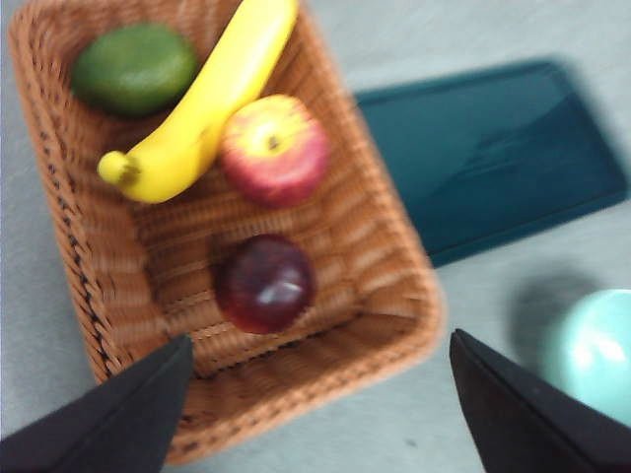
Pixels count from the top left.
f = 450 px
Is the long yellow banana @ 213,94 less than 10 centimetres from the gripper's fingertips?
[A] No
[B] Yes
[A] No
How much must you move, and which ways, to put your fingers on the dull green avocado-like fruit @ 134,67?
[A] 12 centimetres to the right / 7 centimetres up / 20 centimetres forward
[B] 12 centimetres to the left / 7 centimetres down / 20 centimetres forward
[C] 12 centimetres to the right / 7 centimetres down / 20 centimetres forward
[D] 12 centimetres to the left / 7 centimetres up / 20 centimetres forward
[D] 12 centimetres to the left / 7 centimetres up / 20 centimetres forward
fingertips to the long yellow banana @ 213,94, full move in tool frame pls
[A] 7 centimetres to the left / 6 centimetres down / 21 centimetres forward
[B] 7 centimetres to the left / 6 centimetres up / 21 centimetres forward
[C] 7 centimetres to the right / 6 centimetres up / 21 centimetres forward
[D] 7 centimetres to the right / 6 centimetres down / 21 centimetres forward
[B] 7 centimetres to the left / 6 centimetres up / 21 centimetres forward
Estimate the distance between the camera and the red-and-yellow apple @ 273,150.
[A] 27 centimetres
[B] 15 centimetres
[A] 27 centimetres
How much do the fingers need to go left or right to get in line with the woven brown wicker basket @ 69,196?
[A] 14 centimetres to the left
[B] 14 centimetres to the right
[A] 14 centimetres to the left
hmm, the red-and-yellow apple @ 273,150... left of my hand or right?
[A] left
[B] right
[A] left
